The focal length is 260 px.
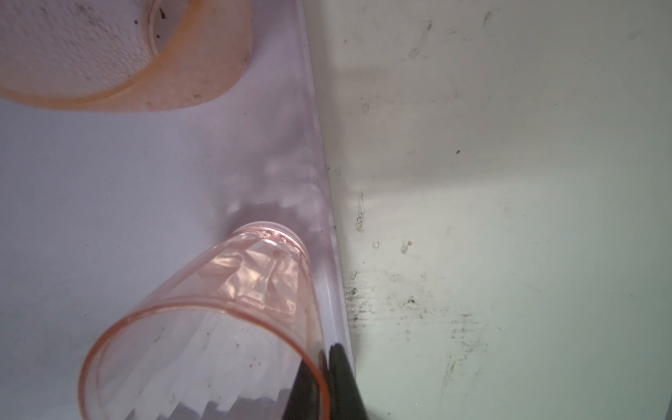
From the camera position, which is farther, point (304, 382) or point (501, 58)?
point (501, 58)

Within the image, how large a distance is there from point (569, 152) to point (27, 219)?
0.293 metres

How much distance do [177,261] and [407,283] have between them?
0.133 metres

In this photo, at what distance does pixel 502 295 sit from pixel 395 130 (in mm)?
118

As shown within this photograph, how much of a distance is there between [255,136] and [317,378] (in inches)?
4.08

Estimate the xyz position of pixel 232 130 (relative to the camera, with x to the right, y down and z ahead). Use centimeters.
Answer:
(-5.2, -3.7, 13.0)

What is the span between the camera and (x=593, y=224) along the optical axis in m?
0.162

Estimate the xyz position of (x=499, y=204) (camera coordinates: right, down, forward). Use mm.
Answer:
(93, -3, 155)

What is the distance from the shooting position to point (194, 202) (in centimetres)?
13.7

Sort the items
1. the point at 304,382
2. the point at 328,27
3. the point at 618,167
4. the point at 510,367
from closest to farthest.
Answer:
the point at 304,382 < the point at 328,27 < the point at 618,167 < the point at 510,367

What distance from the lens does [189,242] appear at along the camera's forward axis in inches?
5.57

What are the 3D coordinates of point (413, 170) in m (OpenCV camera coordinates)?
(0.042, -0.020, 0.146)

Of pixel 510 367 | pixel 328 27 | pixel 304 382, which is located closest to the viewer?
pixel 304 382

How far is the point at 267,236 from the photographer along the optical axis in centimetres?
14.4

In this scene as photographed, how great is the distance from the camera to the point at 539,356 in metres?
0.183

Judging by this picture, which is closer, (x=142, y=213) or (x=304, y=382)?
(x=304, y=382)

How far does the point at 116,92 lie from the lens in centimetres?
5.5

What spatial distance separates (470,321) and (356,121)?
0.137m

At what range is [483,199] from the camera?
0.153 metres

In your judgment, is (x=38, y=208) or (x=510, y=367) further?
(x=510, y=367)

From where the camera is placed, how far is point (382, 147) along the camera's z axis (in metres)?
0.141

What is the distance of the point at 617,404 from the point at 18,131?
0.399 meters

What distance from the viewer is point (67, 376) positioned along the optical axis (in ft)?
0.511
